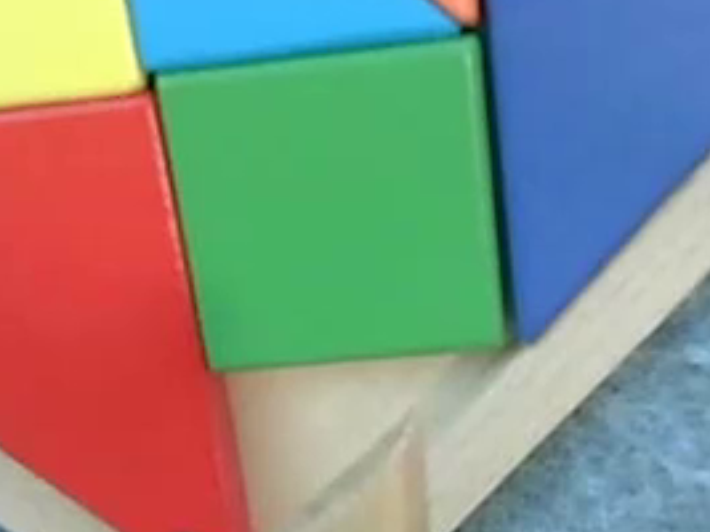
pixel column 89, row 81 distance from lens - 13.8 cm
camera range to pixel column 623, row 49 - 12.8 cm
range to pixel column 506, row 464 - 14.6 cm
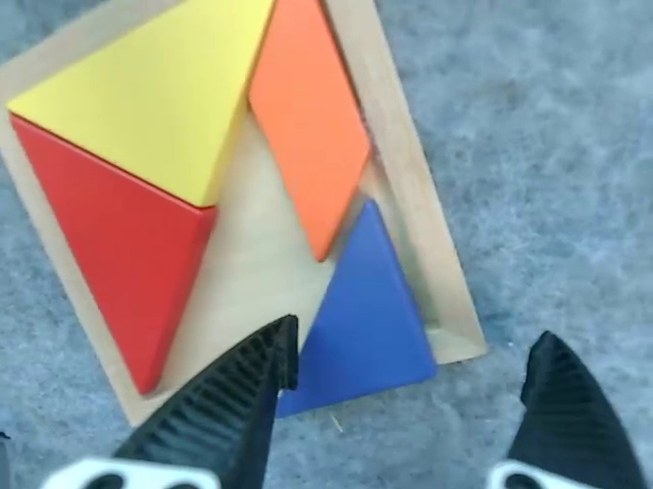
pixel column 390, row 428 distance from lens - 14.1 cm
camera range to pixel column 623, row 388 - 12.1 cm
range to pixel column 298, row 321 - 13.9 cm
